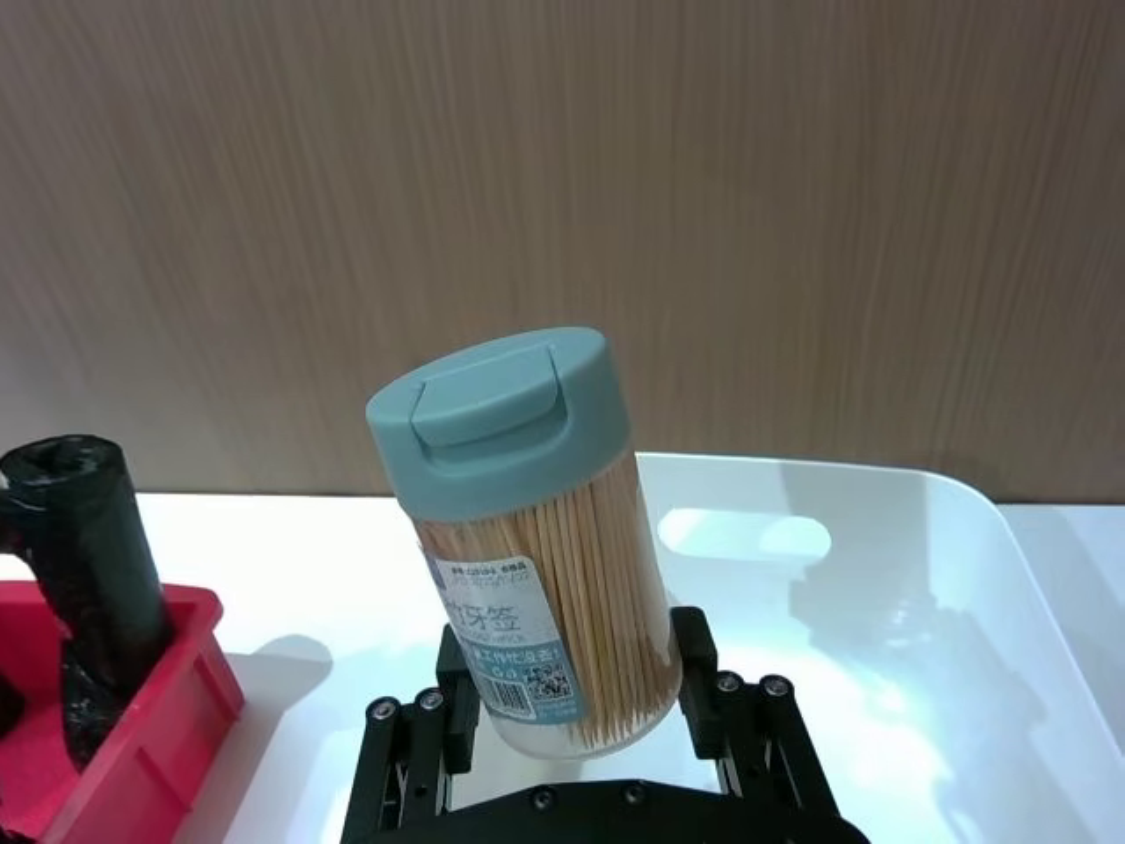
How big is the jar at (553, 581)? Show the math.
Real size ~ 8.2 cm
Edge pixels: (475, 346), (610, 750)
Size in pixels = sqrt((610 - 475)**2 + (750 - 346)**2) = 426 px
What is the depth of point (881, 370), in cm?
40.5
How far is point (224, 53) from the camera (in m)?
0.352
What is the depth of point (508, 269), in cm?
39.9
